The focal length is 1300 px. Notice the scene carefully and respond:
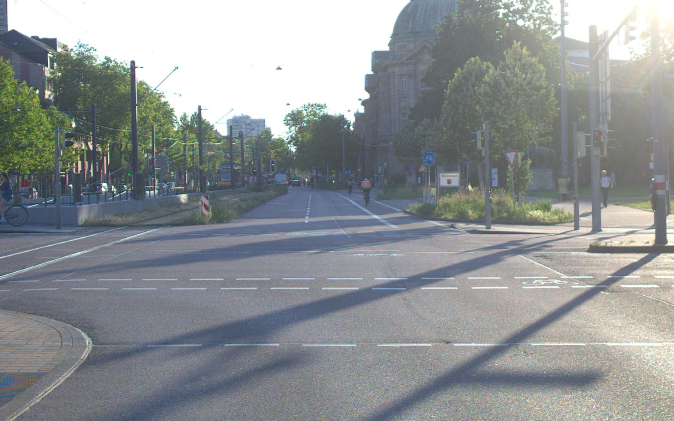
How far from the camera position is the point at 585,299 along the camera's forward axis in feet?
54.3

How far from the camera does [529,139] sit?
55.6 meters

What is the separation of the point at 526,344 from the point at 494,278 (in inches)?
311

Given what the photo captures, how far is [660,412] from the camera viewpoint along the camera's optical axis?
28.3 ft

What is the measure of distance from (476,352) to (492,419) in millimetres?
3175

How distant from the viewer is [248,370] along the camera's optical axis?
34.1 feet

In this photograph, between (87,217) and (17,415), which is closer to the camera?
(17,415)

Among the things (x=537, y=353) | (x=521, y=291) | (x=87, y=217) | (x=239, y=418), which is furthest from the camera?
(x=87, y=217)

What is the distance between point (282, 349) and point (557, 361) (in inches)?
98.7

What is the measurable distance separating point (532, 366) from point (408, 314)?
4.17m

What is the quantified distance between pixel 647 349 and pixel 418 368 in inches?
98.5

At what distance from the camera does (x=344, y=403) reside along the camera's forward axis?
8.96 meters

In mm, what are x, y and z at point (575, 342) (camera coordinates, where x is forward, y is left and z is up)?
(12610, -2327, -1275)

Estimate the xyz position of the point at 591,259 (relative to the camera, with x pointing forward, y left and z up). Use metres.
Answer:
(24.18, -4.74, -0.91)

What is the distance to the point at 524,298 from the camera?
1662cm

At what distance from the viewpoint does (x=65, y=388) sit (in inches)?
378

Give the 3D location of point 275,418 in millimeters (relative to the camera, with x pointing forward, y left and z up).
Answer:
(8332, 395, -1325)

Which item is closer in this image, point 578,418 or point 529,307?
point 578,418

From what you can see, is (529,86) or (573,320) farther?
(529,86)

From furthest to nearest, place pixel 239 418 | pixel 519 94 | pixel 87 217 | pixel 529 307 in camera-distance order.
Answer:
pixel 519 94, pixel 87 217, pixel 529 307, pixel 239 418

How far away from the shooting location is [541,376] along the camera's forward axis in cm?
1032

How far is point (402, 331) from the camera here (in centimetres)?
1325

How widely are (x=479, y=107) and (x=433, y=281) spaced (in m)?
50.1
